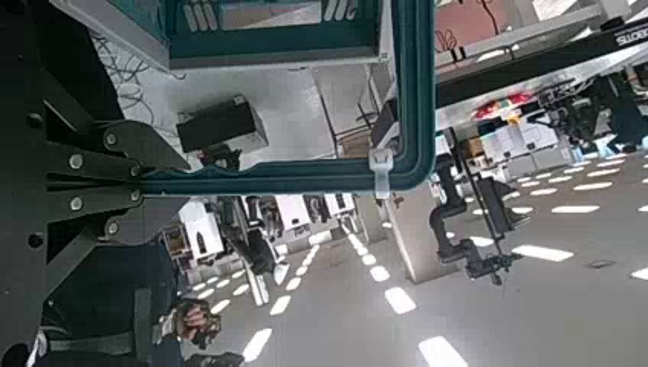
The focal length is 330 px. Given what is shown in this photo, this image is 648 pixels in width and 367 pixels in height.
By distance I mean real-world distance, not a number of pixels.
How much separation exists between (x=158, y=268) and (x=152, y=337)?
18.6cm

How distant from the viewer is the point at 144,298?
877 millimetres

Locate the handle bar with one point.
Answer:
(289, 176)

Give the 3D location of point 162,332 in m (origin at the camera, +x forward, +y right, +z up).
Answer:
(0.953, -0.473, -0.421)

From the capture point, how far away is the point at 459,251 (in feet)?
5.299

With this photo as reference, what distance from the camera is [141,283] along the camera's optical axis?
0.899 metres

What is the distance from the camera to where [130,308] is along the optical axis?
880 mm

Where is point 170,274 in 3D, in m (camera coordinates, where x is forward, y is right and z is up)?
(1.006, -0.474, -0.266)

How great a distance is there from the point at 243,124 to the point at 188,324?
5.286 feet

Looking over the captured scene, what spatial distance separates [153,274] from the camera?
0.939 meters

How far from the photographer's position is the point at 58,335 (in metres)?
0.809

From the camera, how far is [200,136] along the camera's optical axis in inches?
94.46

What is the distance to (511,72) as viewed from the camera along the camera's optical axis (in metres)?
1.353
